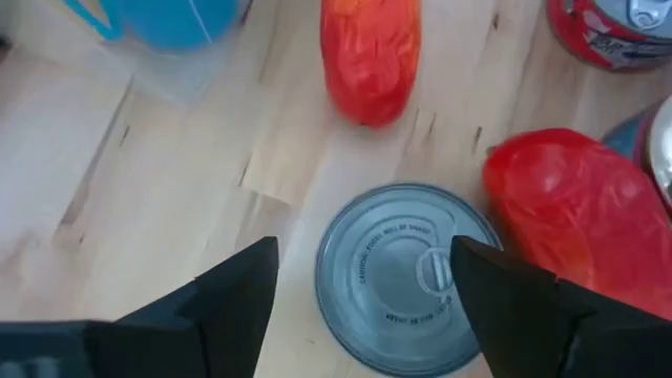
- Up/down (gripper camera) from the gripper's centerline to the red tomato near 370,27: Up
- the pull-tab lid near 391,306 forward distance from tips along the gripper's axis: 0.029 metres
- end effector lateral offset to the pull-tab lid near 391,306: Right: 0.013 metres
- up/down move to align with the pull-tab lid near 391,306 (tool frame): Down: 0.045 metres
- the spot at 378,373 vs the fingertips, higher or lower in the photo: Lower
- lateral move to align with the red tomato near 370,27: Right: 0.004 metres
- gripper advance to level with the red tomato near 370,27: 0.074 metres
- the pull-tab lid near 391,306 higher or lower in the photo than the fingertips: Lower
